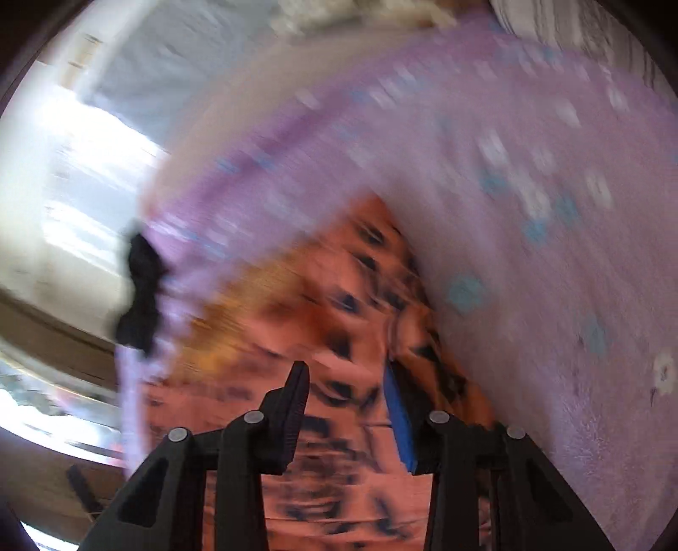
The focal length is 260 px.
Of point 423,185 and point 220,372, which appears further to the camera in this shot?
point 220,372

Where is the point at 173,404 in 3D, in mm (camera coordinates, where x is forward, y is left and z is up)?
(242, 201, -124)

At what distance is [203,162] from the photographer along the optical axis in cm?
35.2

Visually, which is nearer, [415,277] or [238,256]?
[415,277]

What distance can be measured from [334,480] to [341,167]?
0.284 meters

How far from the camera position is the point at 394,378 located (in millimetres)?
102

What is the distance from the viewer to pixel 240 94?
30.8 centimetres

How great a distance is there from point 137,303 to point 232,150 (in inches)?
15.32

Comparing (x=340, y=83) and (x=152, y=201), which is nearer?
(x=340, y=83)

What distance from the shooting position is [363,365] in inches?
5.59

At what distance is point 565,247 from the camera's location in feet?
0.351

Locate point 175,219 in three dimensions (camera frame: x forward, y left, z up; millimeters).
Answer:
(412, 324, 154)

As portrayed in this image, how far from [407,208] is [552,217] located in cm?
10.8

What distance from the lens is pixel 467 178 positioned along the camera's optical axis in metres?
0.161

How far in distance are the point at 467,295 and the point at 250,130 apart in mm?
386

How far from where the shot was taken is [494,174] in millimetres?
148

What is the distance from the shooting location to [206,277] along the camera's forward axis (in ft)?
1.205

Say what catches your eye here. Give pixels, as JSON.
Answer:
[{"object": "grey headboard", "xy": [190, 55]}, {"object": "striped pillow", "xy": [593, 33]}]
